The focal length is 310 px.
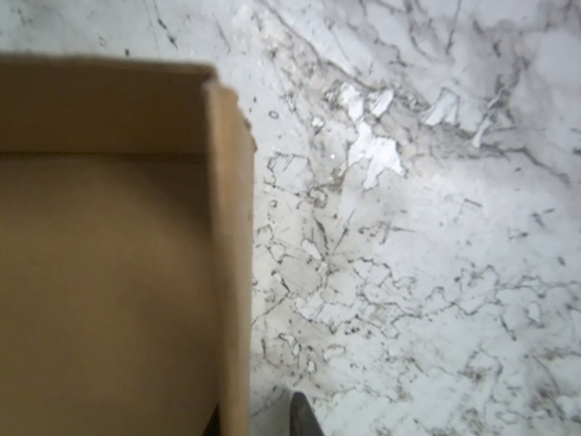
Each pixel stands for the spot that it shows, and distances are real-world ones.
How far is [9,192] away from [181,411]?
0.08 m

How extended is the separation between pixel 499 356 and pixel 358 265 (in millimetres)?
53

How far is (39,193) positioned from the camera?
81 mm

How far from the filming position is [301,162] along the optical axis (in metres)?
0.09

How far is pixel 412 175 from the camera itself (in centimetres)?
9.9

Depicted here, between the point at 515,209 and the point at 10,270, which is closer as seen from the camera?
the point at 10,270

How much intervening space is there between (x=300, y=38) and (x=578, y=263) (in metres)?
0.11

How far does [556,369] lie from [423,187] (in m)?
0.07

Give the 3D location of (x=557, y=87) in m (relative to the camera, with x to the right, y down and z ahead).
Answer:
(0.080, -0.037, 0.104)

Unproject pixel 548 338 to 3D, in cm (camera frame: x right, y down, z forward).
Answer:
(8.1, 3.6, 10.5)

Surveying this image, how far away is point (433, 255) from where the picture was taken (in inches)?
3.93

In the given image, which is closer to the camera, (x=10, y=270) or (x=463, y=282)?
(x=10, y=270)

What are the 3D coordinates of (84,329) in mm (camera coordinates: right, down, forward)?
(-62, 31, 84)

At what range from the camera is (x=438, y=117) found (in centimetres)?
9.9

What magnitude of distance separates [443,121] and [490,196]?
2.6 cm

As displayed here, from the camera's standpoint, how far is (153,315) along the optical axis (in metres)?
0.09

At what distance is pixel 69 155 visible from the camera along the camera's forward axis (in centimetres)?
8.3

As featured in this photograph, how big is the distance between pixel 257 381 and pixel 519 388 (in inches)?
3.29

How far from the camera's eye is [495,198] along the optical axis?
0.10 m

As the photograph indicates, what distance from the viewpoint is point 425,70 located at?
9.8 centimetres
